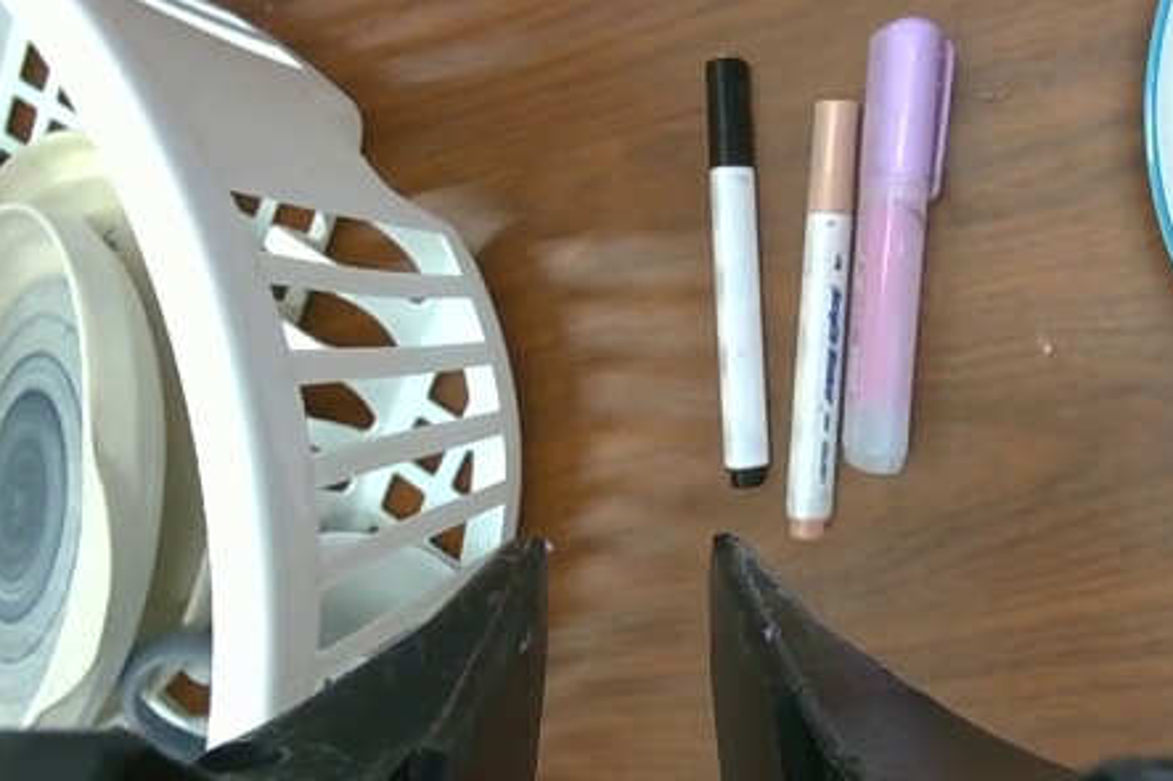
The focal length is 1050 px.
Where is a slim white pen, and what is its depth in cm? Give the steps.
Location: (726, 75)
Edge pixels: (726, 59), (748, 487)
Span in the image = √((748 - 726)² + (487 - 59)²) = 429 px
True span ≈ 12.1 cm
Depth = focal length · true span / span in the image = 1050 · 12.1 / 429 = 29.6 cm
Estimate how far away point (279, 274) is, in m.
0.218
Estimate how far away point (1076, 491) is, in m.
0.280
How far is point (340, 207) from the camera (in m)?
0.256
